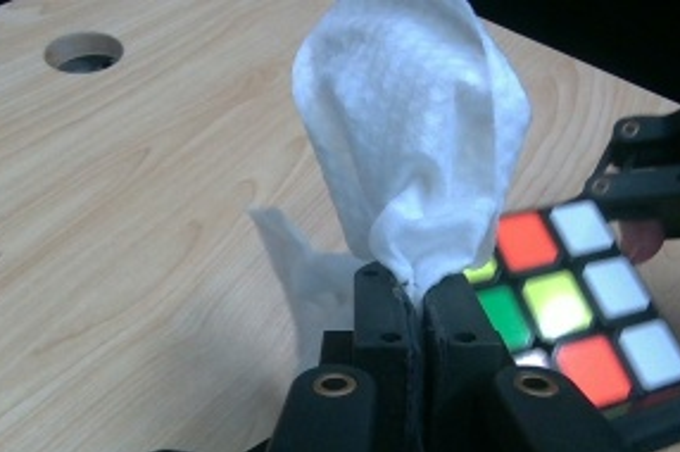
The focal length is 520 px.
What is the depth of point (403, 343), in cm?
8.0
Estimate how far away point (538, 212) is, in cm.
14.8
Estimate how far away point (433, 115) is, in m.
0.097
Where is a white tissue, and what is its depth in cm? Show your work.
Pixel: (410, 101)
Opposite edges: (324, 173), (527, 97)
Size in pixels = sqrt((527 - 324)**2 + (173 - 97)**2) = 217 px
Real size ~ 4.5 cm
Depth = focal length * real size / size in pixels = 520 * 4.5 / 217 = 10.8 cm
